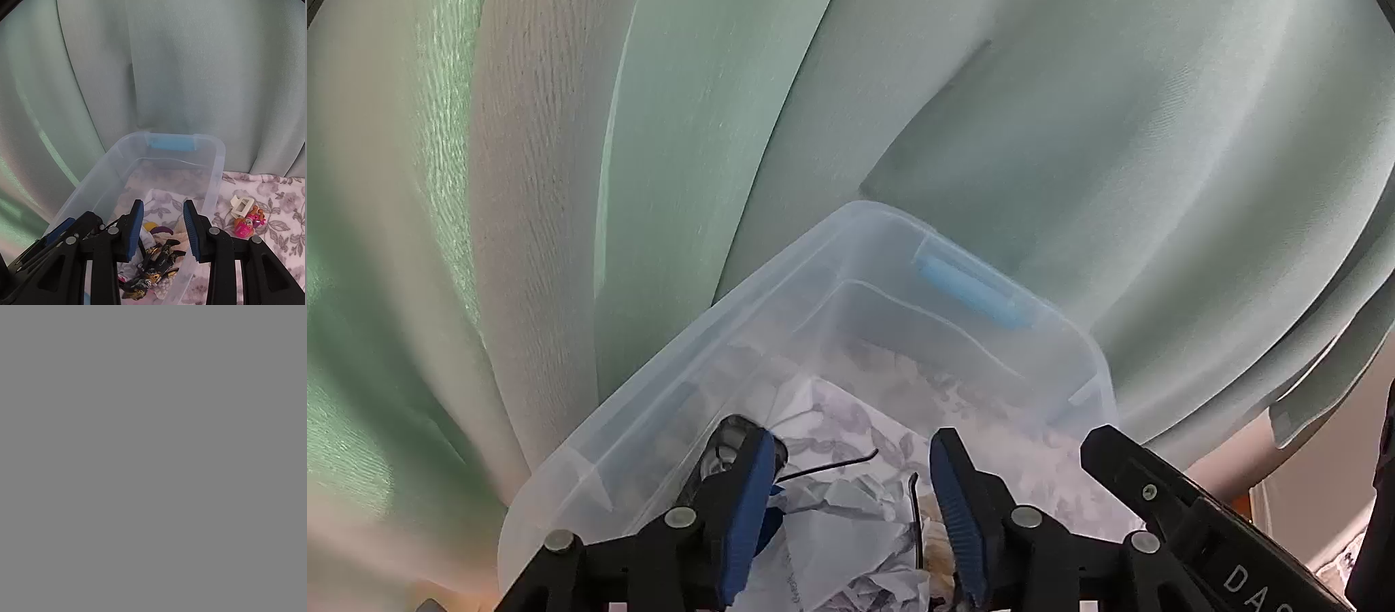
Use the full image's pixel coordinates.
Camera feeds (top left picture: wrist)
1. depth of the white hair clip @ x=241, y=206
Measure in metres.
0.243
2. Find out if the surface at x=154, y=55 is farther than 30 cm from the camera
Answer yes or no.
No
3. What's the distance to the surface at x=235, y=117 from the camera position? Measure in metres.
0.234
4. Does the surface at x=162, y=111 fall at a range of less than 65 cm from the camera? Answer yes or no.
Yes
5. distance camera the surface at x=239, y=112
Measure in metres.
0.226
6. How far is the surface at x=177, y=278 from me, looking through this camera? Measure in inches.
3.4
